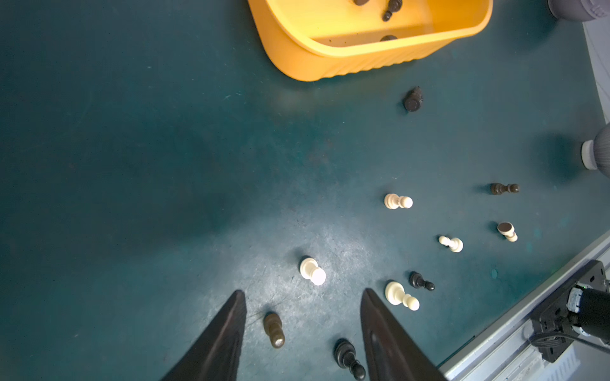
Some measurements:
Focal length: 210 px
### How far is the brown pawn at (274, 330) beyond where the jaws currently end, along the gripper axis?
1.6 in.

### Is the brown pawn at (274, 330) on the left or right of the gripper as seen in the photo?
Left.

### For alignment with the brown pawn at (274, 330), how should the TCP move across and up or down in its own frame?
0.9 in left and 3.4 in down.

